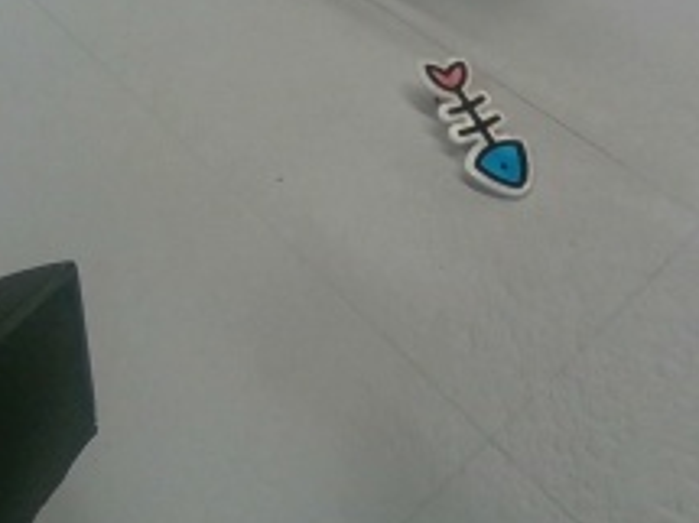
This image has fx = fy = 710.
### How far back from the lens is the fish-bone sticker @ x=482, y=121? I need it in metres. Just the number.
0.226

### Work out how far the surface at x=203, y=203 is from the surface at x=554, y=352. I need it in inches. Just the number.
4.7

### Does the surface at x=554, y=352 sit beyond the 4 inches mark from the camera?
yes

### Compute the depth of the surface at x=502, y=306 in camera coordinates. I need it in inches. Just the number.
7.8

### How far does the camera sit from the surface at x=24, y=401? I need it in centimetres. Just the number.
7.5

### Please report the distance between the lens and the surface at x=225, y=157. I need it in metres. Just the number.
0.240

